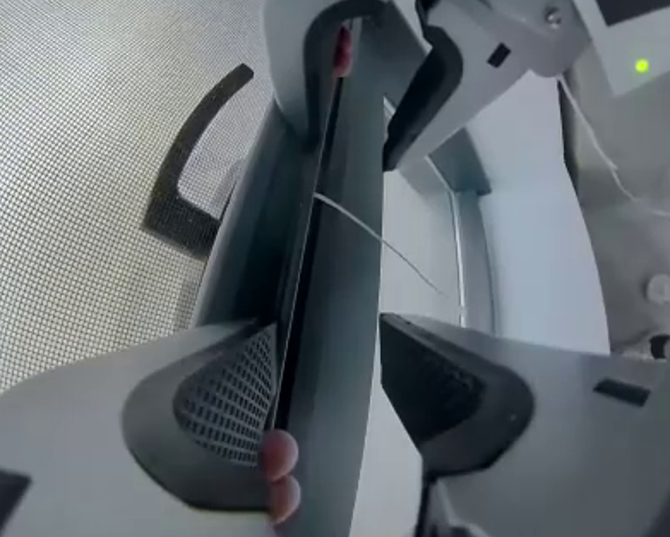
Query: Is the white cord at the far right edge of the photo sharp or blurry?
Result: Blurry
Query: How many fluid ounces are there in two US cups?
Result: There are 16 US fluid ounces in two US cups.
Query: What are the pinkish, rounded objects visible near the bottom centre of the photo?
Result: Human fingertips
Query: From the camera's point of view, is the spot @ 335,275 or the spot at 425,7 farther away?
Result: The spot @ 335,275.
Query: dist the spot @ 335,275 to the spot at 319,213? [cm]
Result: Roughly 3.0 cm.
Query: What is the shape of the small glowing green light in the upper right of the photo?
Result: Round
